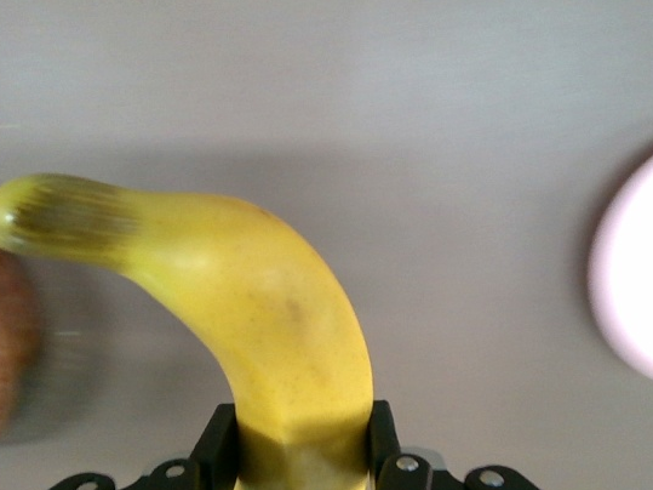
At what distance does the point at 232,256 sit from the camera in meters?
0.108

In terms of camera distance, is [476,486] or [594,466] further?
[594,466]

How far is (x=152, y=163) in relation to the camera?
35.5 centimetres

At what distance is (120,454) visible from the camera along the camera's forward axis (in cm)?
42.5

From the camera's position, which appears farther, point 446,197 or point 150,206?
point 446,197

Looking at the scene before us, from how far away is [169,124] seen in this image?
34.7cm

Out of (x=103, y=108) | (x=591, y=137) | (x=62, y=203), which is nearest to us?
(x=62, y=203)

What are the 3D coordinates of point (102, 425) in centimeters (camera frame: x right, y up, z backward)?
(-20.2, -16.2, -41.9)

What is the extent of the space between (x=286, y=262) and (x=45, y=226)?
0.053 metres

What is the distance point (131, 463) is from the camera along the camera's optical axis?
1.398 ft

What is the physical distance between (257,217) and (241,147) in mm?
241

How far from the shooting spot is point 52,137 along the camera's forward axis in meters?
0.358

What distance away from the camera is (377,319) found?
0.368 metres

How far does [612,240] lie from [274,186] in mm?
242

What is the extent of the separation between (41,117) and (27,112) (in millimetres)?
12

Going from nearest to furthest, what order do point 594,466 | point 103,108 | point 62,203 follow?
point 62,203 → point 103,108 → point 594,466

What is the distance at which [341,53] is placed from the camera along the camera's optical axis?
12.72 inches

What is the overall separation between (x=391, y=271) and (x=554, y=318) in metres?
0.130

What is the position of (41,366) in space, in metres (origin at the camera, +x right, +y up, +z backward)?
(-0.250, -0.107, -0.410)

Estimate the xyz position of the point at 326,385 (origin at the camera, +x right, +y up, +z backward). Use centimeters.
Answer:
(0.0, -3.6, -11.8)

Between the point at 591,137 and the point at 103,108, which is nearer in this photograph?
the point at 591,137

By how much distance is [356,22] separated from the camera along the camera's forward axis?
31.7 cm

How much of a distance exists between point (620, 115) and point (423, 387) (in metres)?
0.245
